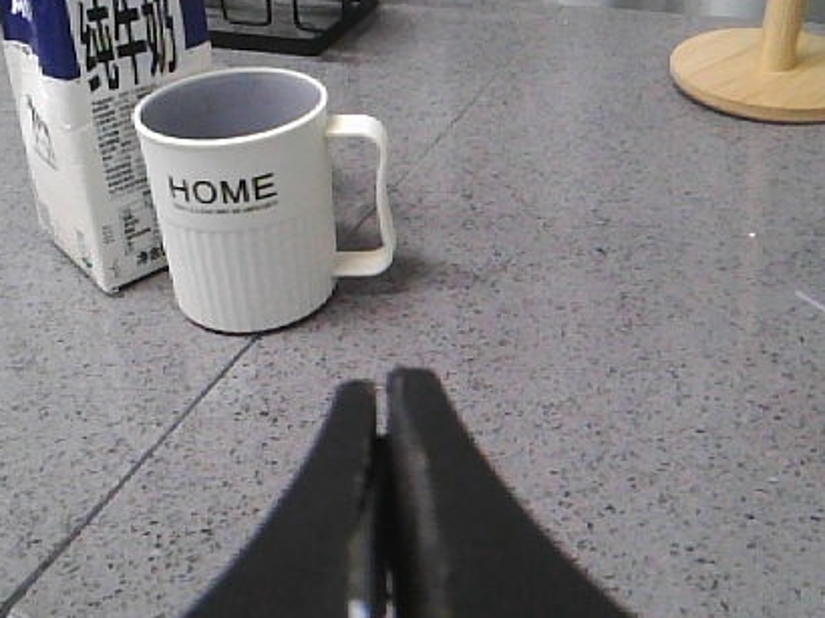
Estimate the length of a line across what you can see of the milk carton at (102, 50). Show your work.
Actual span ~ 9.1 cm
Edges: (7, 61), (207, 39)
Apparent span = sqrt((207 - 7)**2 + (61 - 39)**2) = 201 px
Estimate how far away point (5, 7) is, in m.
0.44
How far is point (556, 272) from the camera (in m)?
0.47
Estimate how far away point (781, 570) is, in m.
0.32
